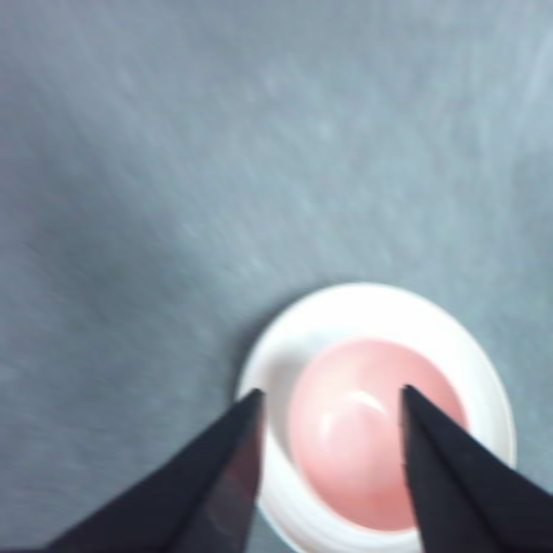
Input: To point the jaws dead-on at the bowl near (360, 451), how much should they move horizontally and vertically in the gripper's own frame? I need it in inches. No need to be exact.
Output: 1 right, then 7 down
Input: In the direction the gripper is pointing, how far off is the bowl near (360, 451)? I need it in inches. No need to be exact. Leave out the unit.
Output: 8
